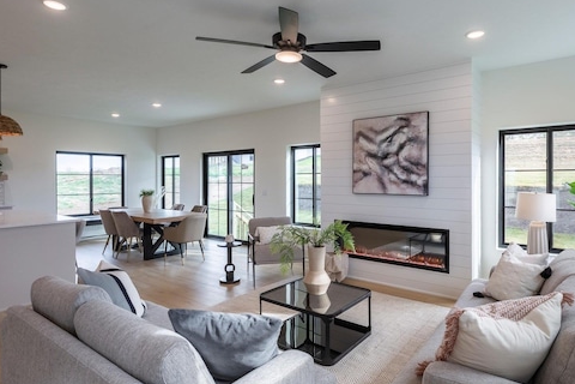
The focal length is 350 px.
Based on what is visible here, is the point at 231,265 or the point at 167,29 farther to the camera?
the point at 231,265

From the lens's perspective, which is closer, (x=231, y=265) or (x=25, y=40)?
(x=25, y=40)

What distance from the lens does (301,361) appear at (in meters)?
1.63

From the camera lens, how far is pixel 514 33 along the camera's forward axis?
3227 millimetres

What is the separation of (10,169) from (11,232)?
4.14 metres

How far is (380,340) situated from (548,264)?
59.5 inches

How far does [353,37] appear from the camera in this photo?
3.35m

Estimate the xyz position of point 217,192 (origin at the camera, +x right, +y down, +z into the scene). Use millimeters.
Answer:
(-1631, 6, 8377)

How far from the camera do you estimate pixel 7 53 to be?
3907mm

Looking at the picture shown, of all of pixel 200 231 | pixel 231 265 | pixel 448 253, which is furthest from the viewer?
pixel 200 231

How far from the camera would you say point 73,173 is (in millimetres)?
8119

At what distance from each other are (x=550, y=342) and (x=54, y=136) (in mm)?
8828

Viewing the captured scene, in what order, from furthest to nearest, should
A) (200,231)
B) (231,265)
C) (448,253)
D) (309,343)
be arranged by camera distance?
(200,231) → (231,265) → (448,253) → (309,343)

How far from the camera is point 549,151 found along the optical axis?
4.07m

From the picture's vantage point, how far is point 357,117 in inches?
194

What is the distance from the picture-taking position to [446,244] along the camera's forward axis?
4244mm

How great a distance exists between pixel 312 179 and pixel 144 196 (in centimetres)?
321

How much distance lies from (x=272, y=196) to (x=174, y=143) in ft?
11.6

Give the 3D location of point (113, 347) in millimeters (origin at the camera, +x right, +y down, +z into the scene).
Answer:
(-683, 608, 1436)

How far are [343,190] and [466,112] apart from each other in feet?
6.26

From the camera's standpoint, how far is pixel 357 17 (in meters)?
2.94

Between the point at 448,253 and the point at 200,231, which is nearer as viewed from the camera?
the point at 448,253

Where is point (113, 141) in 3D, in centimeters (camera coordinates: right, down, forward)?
(-417, -123, 864)
